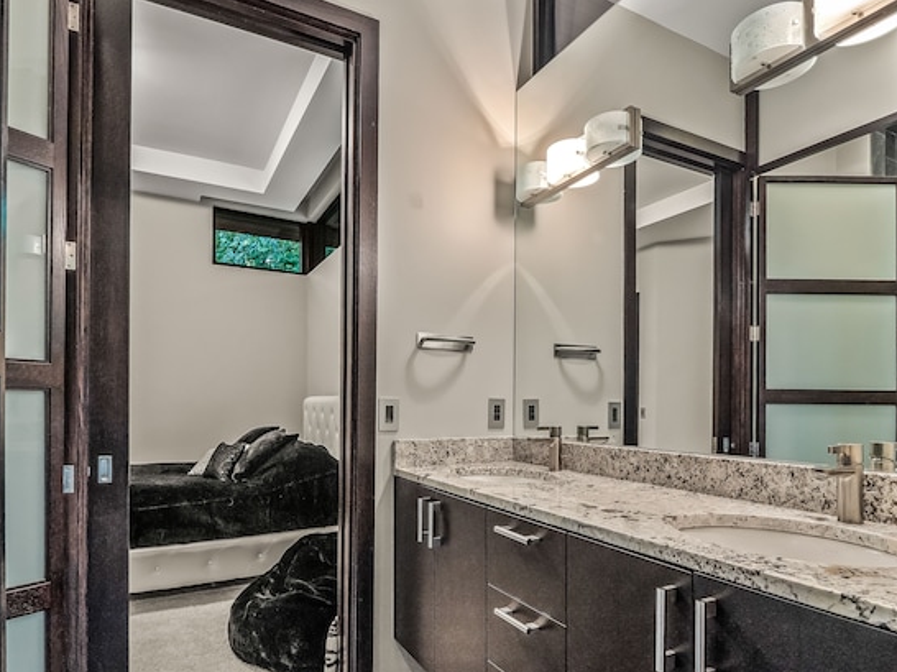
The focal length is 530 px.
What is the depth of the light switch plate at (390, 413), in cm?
198.0
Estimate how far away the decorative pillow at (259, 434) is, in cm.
411.7
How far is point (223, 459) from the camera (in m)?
3.724
